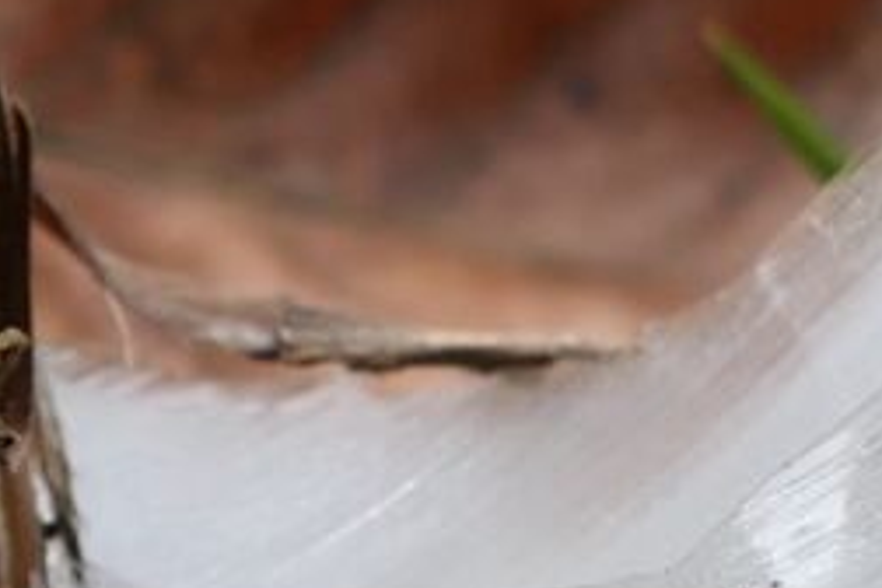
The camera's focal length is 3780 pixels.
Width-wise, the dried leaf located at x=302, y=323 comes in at 0.3 cm.
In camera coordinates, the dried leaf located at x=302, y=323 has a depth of 16.4 cm.
